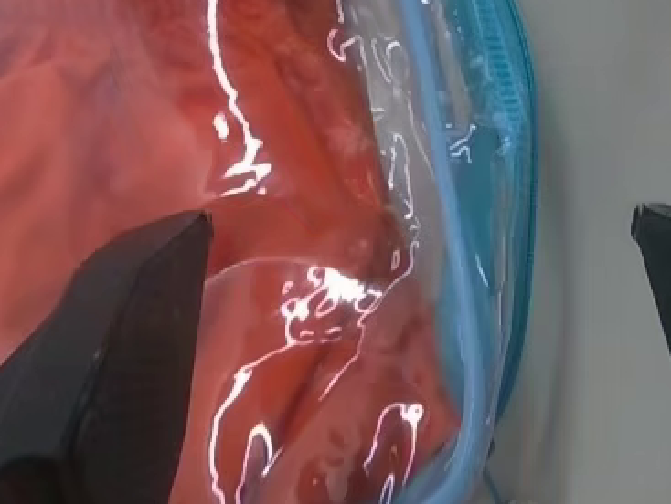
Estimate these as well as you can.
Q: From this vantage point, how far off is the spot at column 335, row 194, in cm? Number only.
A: 15.5
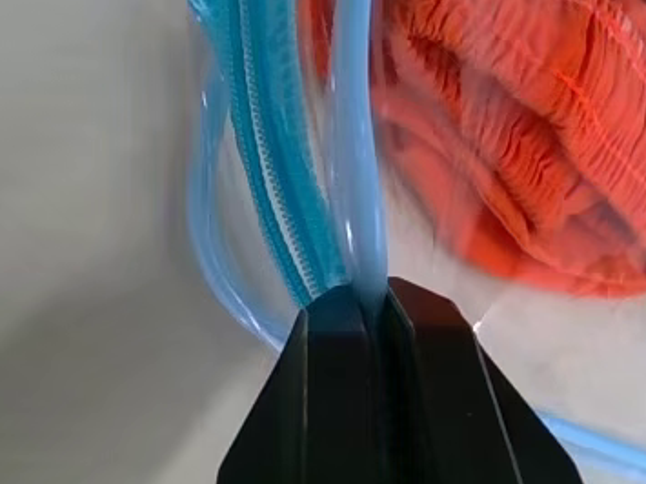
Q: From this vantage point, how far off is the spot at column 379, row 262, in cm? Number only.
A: 8.9
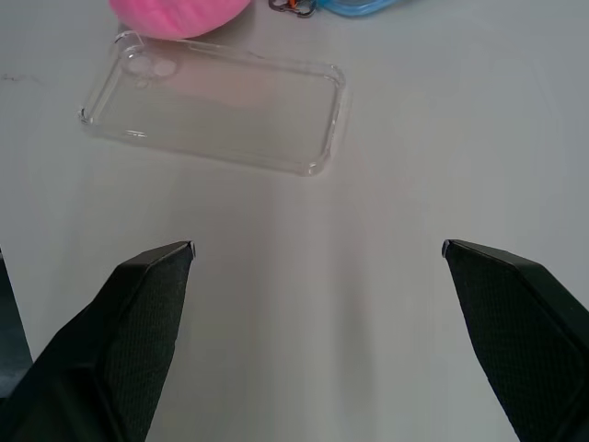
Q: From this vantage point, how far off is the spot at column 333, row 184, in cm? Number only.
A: 22.4
